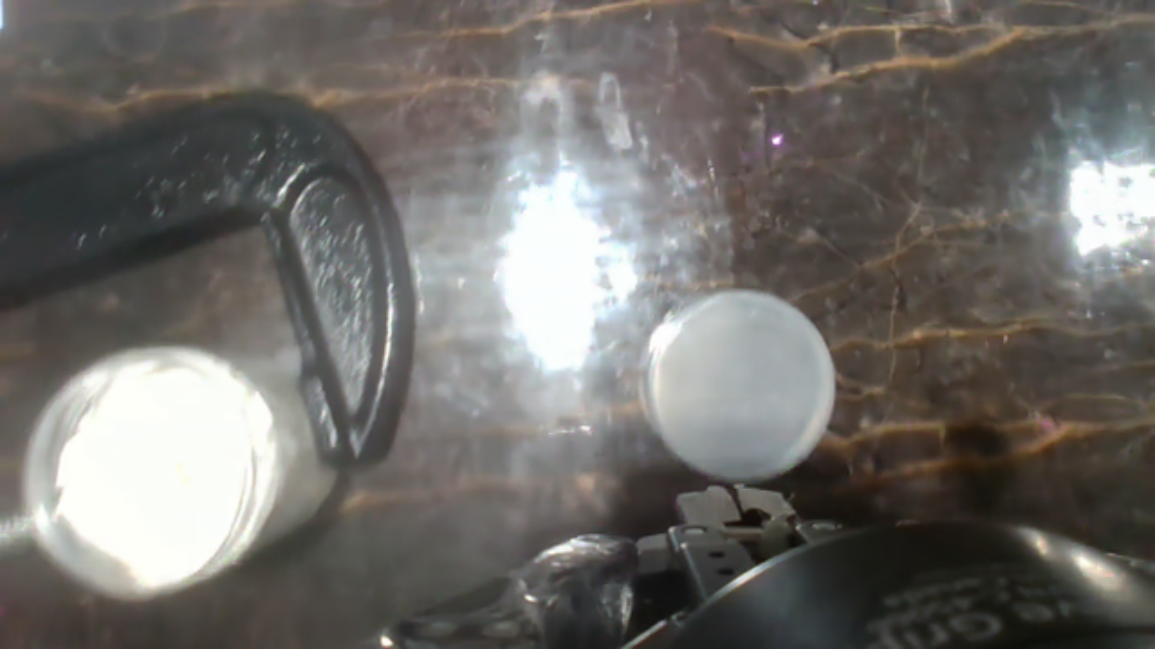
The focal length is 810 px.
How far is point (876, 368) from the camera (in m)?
0.300
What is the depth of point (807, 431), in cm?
28.4
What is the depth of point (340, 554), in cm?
29.6
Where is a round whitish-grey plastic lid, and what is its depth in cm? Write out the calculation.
Position in the image: (740, 377)
Edges: (649, 372), (832, 400)
Size in pixels = sqrt((832 - 649)**2 + (400 - 372)**2) = 185 px
Real size ~ 6.4 cm
Distance = focal length * real size / size in pixels = 810 * 6.4 / 185 = 28.0 cm
